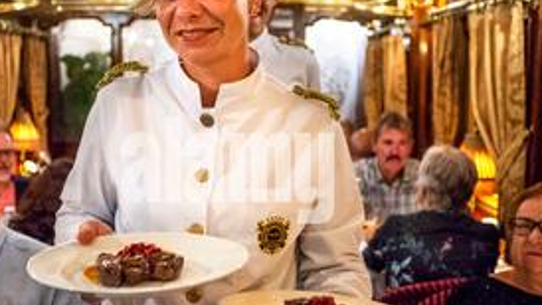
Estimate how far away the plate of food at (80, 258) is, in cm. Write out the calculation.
Edges: (26, 271), (249, 257)
Real span ≈ 22.7 cm
Span in pixels = √((249 - 26)² + (271 - 257)²) = 223 px
Focal length ≈ 700 px
Distance from the camera = focal length · real span / span in pixels = 700 · 22.7 / 223 = 71.3 cm
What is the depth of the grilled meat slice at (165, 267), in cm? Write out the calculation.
Edges: (150, 266), (183, 266)
Real span ≈ 3.4 cm
Span in pixels = 183 - 150 = 33 px
Distance from the camera = focal length · real span / span in pixels = 700 · 3.4 / 33 = 72.1 cm
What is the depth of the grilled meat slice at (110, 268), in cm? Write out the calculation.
Edges: (109, 253), (110, 287)
Real span ≈ 3.4 cm
Span in pixels = √((110 - 109)² + (287 - 253)²) = 34 px
Distance from the camera = focal length · real span / span in pixels = 700 · 3.4 / 34 = 70.0 cm
